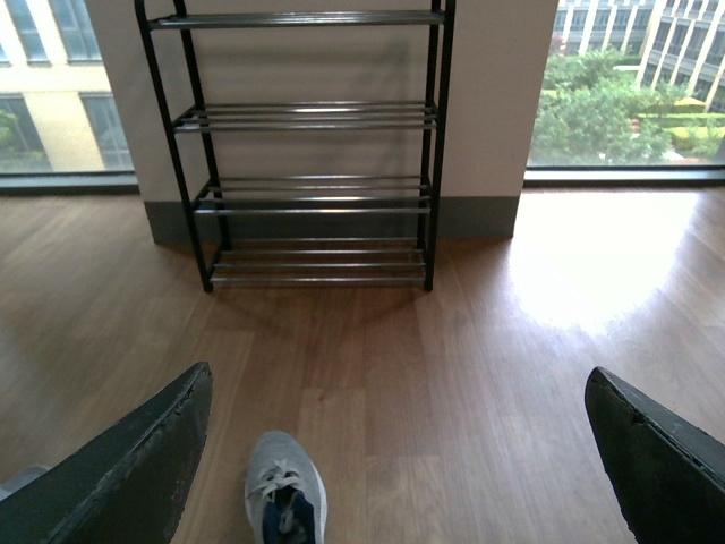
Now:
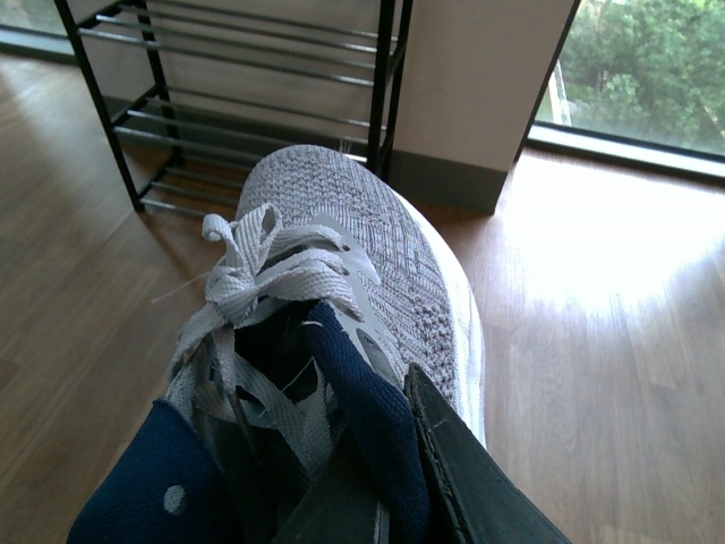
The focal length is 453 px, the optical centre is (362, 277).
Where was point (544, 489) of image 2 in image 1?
[537, 502]
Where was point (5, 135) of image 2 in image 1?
out of view
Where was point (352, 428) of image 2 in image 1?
on the gripper
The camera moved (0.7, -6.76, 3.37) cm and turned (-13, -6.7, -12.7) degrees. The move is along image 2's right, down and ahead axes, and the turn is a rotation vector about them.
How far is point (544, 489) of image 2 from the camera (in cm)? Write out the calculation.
Match in image 1: (537, 502)
Lens distortion: small
With the camera's turn undone = (537, 502) rotated by (13, 6.7, 12.7) degrees = (540, 429)
Parallax in y = 429 − 489 = -60 px
Pixels from centre = 429 − 277 = 152 px
Depth = (focal length × move down − pixels from centre × move ahead) ÷ parallax = (453 × (-6.76) − 152 × 3.37) ÷ (-60) = (-3062.28 − 512.24) ÷ (-60) = -3574.52 ÷ (-60) = 59.6 cm
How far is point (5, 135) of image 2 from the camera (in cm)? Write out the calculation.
Match in image 1: out of view, so can't triangulate
Estimated depth ≈ 108.1 cm
